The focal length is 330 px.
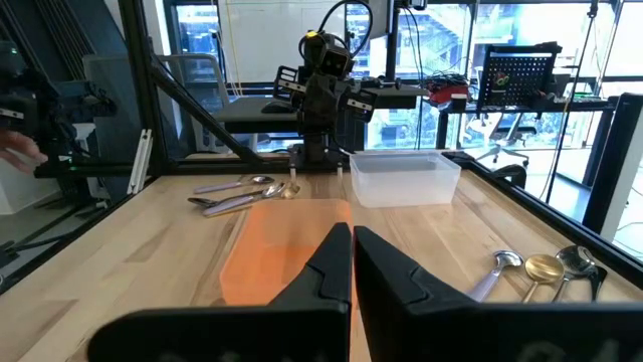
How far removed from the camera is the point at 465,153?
83.8 centimetres

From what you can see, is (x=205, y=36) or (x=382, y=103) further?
(x=205, y=36)

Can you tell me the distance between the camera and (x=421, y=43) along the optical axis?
3459 mm

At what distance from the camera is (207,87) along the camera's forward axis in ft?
7.13

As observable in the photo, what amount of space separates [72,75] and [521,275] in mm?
3247

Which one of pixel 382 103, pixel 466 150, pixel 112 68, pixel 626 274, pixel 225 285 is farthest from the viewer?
pixel 466 150

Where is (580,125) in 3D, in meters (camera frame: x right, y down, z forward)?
(2.733, -0.598, 3.488)

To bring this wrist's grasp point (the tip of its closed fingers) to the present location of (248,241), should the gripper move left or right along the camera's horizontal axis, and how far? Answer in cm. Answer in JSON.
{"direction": "left", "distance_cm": 11.3}

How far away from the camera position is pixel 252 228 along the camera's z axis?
0.43 metres

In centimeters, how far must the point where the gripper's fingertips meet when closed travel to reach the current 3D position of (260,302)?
27.5

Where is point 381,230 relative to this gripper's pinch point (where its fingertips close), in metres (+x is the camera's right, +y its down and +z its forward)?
(0.072, 0.059, 0.391)

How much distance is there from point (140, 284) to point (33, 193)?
3041 millimetres

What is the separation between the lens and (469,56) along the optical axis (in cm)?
347.0

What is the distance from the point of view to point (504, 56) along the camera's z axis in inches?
83.56

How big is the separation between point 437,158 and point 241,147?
43.2 cm

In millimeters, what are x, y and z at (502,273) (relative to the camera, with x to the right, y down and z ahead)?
(215, 113, 396)

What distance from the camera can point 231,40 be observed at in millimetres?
3097

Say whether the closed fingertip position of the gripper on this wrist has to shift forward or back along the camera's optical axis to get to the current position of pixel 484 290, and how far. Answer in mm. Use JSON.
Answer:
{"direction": "forward", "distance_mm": 249}

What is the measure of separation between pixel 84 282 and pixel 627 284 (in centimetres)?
63.9

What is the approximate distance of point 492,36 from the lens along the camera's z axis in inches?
134.30

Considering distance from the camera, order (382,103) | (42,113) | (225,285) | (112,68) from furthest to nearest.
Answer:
(112,68) → (382,103) → (42,113) → (225,285)

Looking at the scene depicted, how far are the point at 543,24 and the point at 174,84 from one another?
3963 millimetres

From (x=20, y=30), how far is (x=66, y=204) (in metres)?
1.28

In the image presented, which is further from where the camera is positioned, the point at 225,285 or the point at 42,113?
the point at 42,113

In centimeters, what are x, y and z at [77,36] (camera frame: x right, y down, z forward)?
(-194.2, -111.4, 249.6)

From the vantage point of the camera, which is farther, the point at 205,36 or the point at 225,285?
the point at 205,36

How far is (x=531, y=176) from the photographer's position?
10.557 ft
